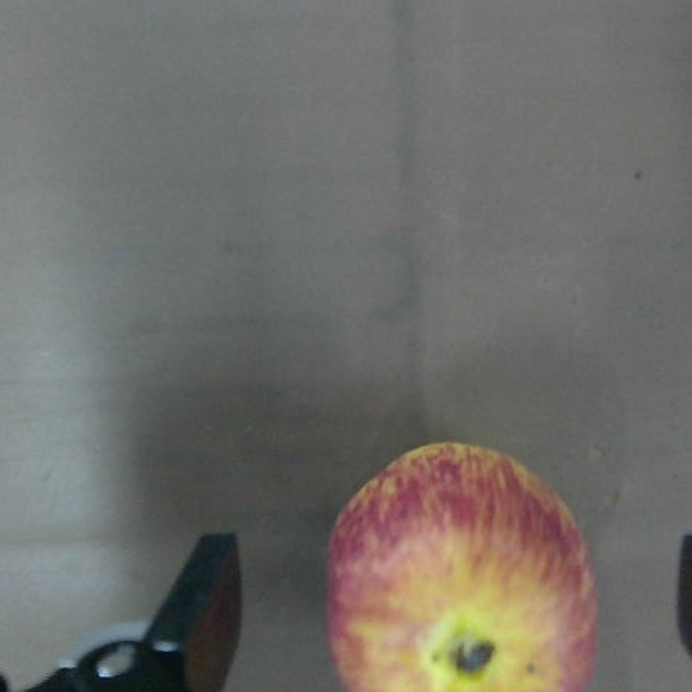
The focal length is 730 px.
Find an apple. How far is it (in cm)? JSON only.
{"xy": [461, 576], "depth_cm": 14.6}
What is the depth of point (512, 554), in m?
0.15
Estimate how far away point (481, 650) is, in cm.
14.7
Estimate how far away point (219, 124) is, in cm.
18.7
